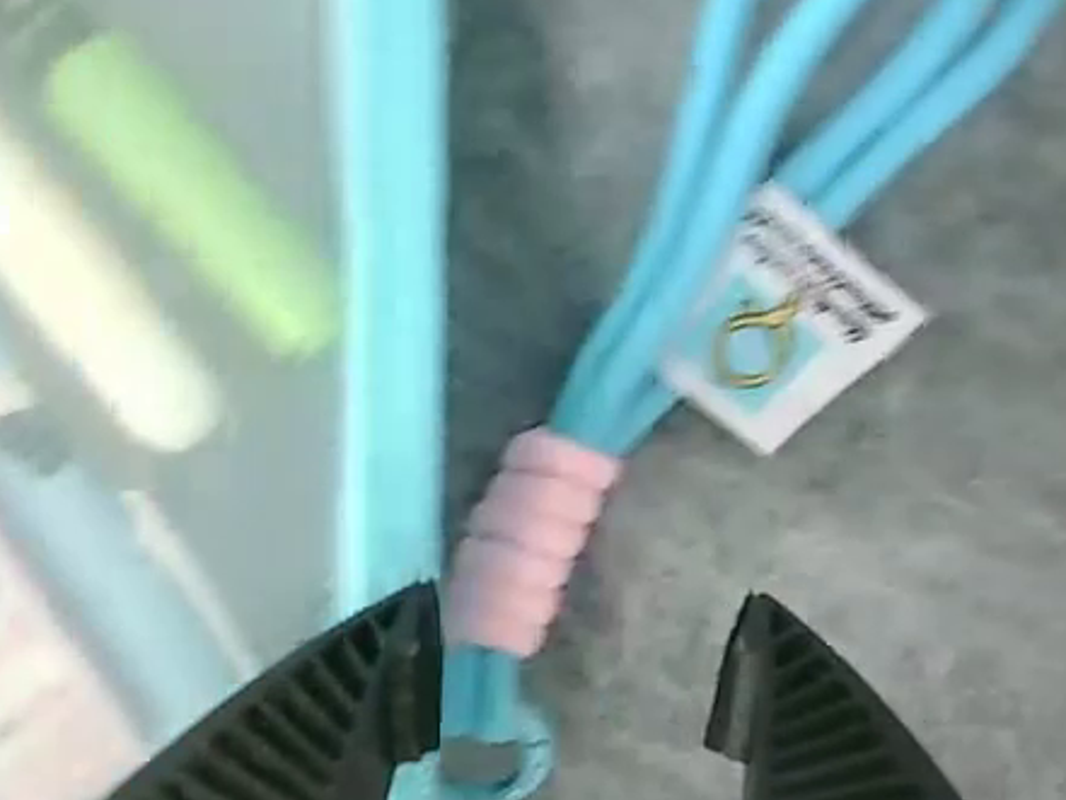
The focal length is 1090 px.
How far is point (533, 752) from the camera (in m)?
0.174
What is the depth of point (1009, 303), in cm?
15.9
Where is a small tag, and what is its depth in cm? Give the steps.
Position in the image: (796, 317)
Edges: (709, 412), (848, 247)
Size in the image = sqrt((848 - 709)**2 + (412 - 247)**2) = 216 px
True size ~ 3.0 cm
Distance = focal length * true size / size in the image = 1090 * 3.0 / 216 = 15.1 cm
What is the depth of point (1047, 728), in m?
0.172
